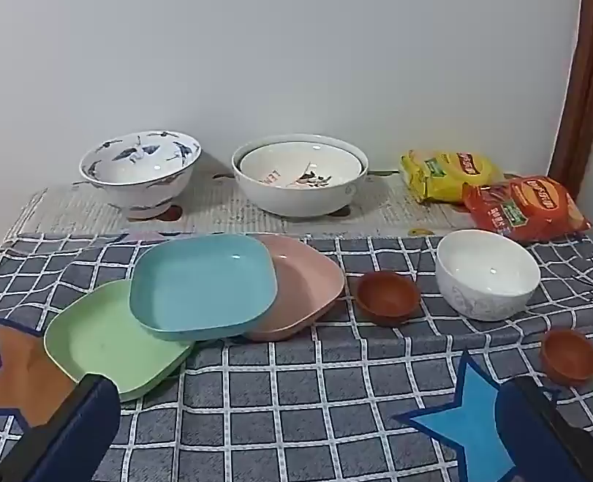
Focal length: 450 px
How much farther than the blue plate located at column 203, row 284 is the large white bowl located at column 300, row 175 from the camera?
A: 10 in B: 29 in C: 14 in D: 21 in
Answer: A
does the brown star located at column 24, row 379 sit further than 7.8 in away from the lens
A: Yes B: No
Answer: A
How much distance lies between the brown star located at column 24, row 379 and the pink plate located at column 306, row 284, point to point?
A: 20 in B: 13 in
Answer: B
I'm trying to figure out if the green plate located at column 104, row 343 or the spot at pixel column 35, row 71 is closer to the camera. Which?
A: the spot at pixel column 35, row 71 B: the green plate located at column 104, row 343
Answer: B
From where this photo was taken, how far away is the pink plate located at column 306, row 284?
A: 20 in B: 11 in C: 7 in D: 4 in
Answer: A
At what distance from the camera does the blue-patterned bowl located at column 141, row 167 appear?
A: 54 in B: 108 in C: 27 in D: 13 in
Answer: C
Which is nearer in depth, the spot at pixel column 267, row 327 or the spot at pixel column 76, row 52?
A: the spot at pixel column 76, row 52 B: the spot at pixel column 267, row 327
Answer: B
